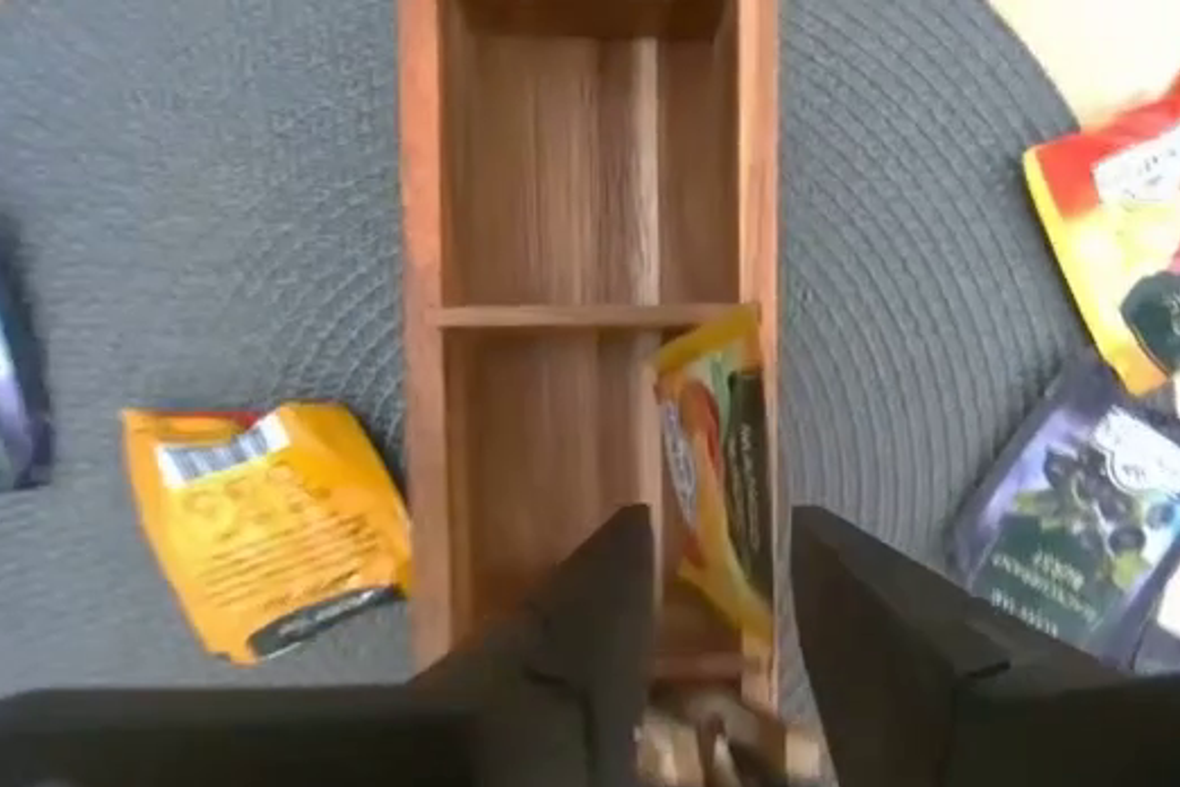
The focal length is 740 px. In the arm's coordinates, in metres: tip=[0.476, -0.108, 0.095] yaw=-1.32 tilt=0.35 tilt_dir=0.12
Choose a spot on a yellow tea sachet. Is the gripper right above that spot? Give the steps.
Yellow tea sachet: at (270, 507)
Where the gripper would land: (684, 481)
Error right in the image ≈ -0.105 m
Error up in the image ≈ -0.007 m
Image right, in the arm's axes = (cos(yaw), sin(yaw)) = (cos(-1.32), sin(-1.32)) = (0.248, -0.969)
Image up, in the arm's axes = (-sin(yaw), cos(yaw)) = (0.969, 0.248)
Move = error right × image right + error up × image up = -0.105 × (0.248, -0.969) + (-0.007) × (0.969, 0.248) = (-0.033, 0.100) m
Goal = tip + move = (0.476, -0.108) + (-0.033, 0.100) = (0.443, -0.008) m
Distance to move = √((-0.033)² + 0.100²) = 0.105 m
Lined up (within 0.02 m)? 0.105 ≥ 0.02, so no
